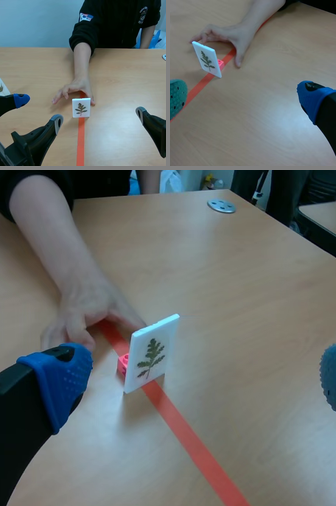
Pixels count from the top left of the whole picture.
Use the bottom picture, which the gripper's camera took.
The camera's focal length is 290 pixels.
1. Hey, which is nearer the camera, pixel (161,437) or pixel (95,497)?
Pixel (95,497)
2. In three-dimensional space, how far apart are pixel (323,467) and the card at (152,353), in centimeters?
22.0 centimetres
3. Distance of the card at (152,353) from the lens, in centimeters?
30.1 centimetres
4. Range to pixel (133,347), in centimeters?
27.2 centimetres
